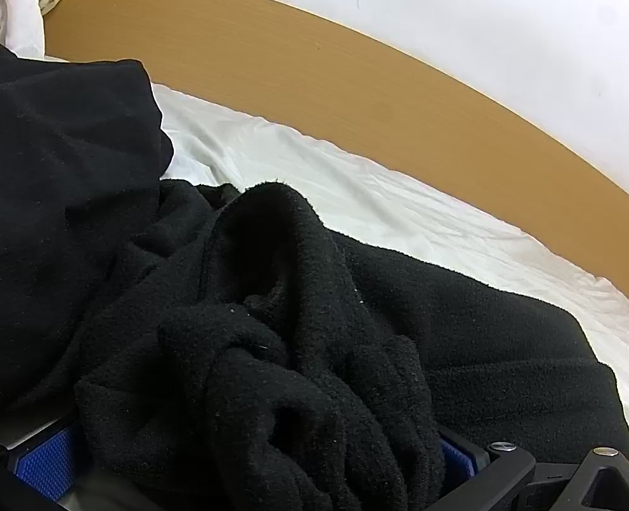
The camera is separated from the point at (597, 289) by 93 centimetres.
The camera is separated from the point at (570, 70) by 88 centimetres.
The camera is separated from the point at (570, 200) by 97 centimetres.
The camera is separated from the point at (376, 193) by 70 centimetres.
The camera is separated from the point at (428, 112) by 90 centimetres.
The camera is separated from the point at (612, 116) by 91 centimetres.
